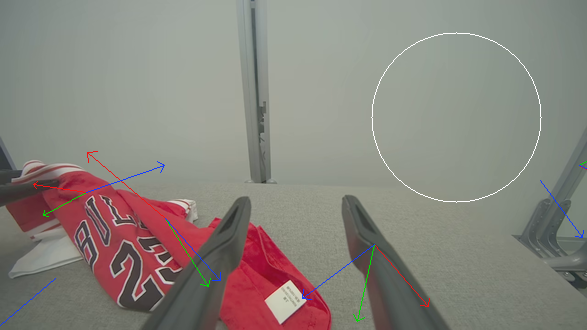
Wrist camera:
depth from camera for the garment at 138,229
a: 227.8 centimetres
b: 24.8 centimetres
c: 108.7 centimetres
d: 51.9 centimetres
b: 24.8 centimetres
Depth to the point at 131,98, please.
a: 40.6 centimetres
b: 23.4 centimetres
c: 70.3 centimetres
c: 70.3 centimetres
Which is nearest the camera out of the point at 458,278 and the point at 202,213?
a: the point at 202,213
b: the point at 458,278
b: the point at 458,278
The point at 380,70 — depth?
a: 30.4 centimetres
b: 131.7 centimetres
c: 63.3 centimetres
c: 63.3 centimetres
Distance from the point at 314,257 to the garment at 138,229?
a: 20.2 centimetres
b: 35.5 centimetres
a: 20.2 centimetres
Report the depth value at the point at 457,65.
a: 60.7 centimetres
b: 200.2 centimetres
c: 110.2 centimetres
a: 60.7 centimetres
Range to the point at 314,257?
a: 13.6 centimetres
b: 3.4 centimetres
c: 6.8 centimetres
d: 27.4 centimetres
d: 27.4 centimetres
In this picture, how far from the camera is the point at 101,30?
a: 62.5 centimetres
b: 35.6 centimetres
a: 62.5 centimetres
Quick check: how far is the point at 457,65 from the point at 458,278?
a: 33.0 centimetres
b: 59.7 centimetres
b: 59.7 centimetres
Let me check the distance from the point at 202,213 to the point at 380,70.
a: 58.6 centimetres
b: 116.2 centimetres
a: 58.6 centimetres
